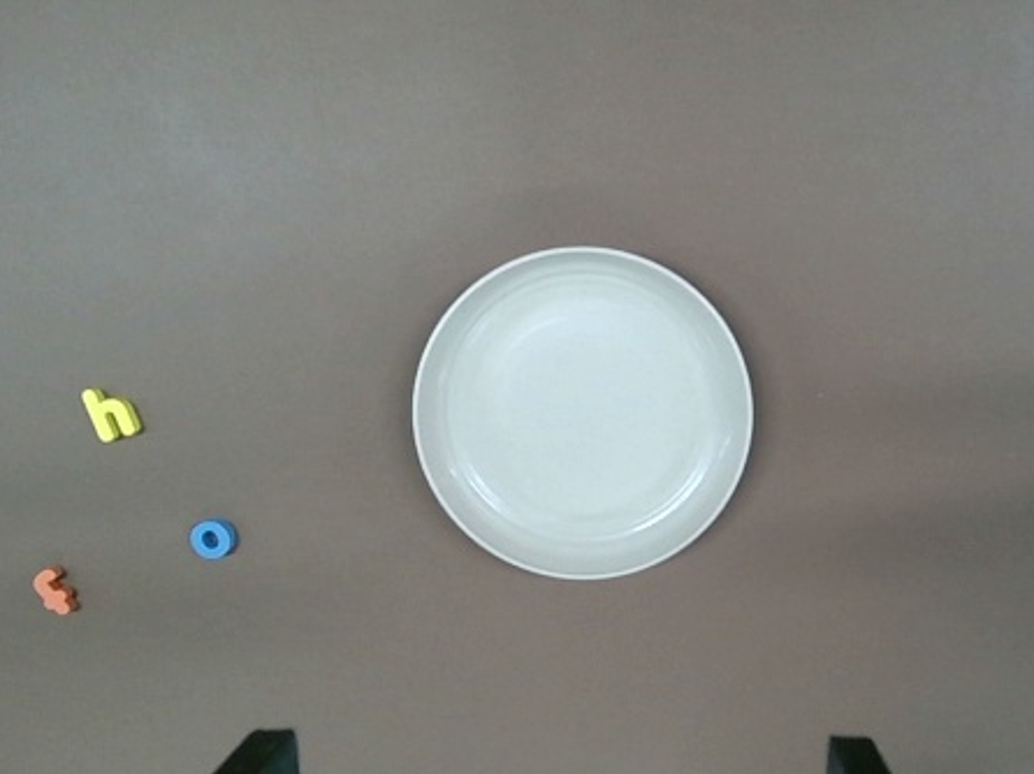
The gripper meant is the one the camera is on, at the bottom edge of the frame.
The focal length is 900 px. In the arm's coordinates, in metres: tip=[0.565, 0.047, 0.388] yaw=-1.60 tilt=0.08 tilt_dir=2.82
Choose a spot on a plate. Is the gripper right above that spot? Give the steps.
Plate: pixel (585, 390)
Where the gripper would land: (619, 409)
Offset right in the image ≈ -0.019 m
Offset up in the image ≈ 0.012 m
Image right, in the arm's axes = (cos(yaw), sin(yaw)) = (cos(-1.60), sin(-1.60)) = (-0.029, -1.000)
Image up, in the arm's axes = (-sin(yaw), cos(yaw)) = (1.000, -0.029)
Move = offset right · image right + offset up · image up = -0.019 · (-0.029, -1.000) + 0.012 · (1.000, -0.029) = (0.013, 0.019) m
New position = tip + move = (0.565, 0.047) + (0.013, 0.019) = (0.578, 0.066) m
Distance to move = √(0.013² + 0.019²) = 0.023 m
Lined up (within 0.02 m)? 0.023 ≥ 0.02, so no
